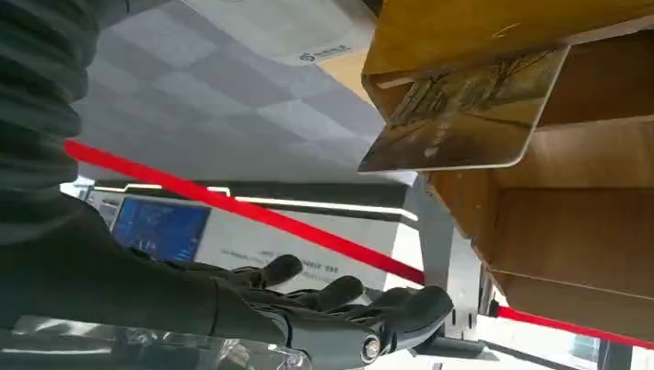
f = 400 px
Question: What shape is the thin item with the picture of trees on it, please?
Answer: It is a flat rectangle with rounded corners.

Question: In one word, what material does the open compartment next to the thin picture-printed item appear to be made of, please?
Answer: Wood

Question: Which is further into the scene, the card at pixel (465,113) or the point at (431,217)? Format: JSON
Answer: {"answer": "point at (431,217)"}

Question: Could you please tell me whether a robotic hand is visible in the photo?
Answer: Yes, a black robotic hand is visible.

